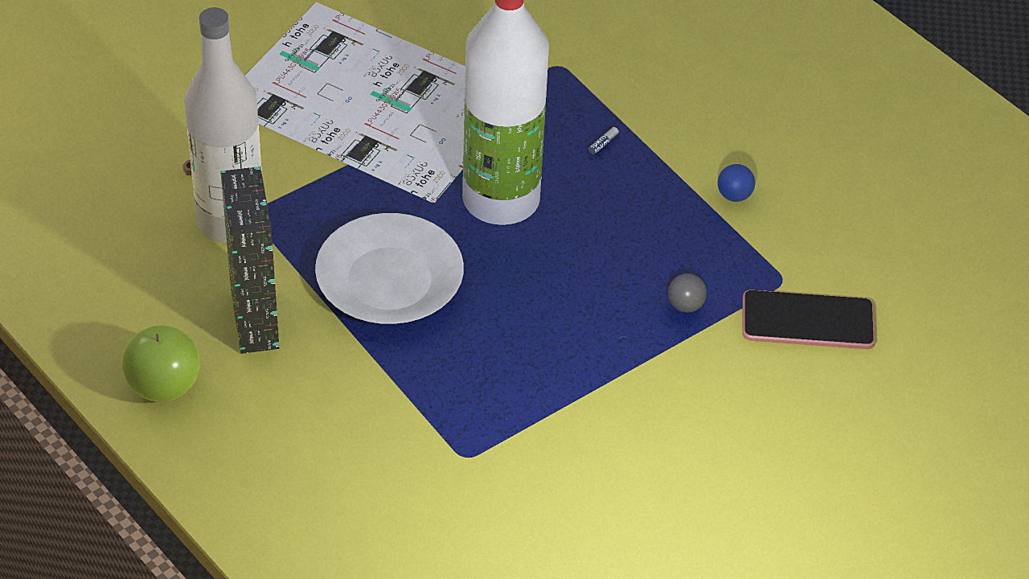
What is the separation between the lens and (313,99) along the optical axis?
278.1 cm

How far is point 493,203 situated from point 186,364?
40.7 centimetres

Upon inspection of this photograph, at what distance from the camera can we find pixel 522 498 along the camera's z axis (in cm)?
241.3

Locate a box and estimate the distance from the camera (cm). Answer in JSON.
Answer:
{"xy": [250, 259], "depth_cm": 241.7}

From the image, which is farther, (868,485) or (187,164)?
(187,164)

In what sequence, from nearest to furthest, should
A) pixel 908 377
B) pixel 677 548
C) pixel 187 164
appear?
pixel 677 548 → pixel 908 377 → pixel 187 164

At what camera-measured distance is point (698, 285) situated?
2557mm

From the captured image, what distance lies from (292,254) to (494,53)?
336mm

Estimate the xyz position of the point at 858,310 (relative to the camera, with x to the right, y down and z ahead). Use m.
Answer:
(0.373, 0.023, 2.582)

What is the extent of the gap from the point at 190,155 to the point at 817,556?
0.79m

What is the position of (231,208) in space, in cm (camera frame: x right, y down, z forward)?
(-28.7, -8.2, 240.2)

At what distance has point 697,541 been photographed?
7.826 ft

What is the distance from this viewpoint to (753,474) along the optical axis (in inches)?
96.17

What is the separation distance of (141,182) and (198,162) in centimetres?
16.4

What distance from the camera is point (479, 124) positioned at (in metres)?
2.55

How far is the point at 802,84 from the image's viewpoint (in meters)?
2.83

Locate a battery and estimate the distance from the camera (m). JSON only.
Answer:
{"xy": [604, 140], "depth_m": 2.738}

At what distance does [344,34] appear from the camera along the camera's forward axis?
2.85 meters

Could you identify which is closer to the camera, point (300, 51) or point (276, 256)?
point (276, 256)
